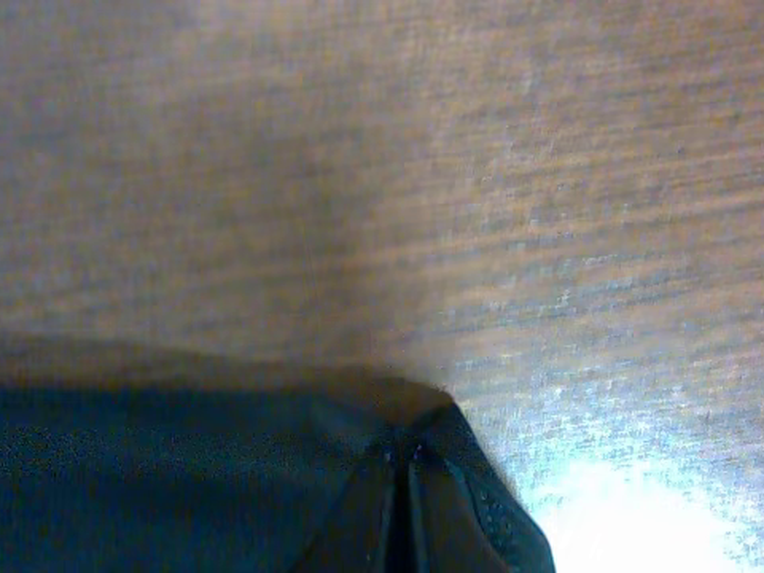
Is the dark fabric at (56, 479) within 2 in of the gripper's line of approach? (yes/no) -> no
